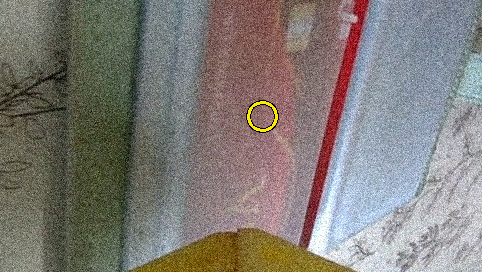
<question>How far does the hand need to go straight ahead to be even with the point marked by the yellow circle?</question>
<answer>Approximately 2.5 cm</answer>
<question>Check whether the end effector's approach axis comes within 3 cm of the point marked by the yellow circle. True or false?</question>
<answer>True</answer>
